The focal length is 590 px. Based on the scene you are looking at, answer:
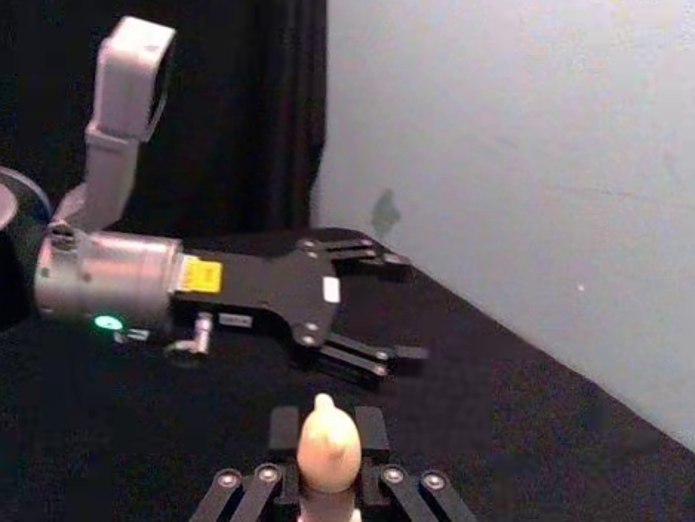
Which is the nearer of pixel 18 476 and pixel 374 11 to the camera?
pixel 18 476

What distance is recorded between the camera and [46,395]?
433 millimetres

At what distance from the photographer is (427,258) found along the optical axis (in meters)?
0.747

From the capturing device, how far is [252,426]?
0.432 meters

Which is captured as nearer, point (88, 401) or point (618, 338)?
point (88, 401)

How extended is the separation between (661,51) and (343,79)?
0.510 meters

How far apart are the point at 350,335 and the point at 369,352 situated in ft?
0.838

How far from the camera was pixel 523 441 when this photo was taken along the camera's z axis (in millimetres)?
447

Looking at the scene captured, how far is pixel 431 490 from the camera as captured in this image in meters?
0.134

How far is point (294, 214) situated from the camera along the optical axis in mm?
995

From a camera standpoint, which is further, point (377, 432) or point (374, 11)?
point (374, 11)

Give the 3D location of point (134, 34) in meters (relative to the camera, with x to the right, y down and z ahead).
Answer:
(-0.090, -0.096, 0.237)

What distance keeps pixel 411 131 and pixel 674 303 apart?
37.9 cm

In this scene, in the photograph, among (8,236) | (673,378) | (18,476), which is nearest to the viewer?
(8,236)

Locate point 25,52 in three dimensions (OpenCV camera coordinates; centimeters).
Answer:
(-44.2, -28.7, 75.5)

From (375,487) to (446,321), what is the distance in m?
0.497

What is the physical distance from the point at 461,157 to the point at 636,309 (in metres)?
0.254

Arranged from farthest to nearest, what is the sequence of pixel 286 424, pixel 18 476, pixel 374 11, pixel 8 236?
pixel 374 11 > pixel 18 476 > pixel 8 236 > pixel 286 424

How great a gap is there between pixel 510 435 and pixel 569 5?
36.7 centimetres

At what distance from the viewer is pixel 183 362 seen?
1.089ft

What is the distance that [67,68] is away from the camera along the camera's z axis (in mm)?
786

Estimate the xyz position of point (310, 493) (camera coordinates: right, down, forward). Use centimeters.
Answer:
(-0.9, 5.7, 14.5)

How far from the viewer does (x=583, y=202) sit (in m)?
0.530
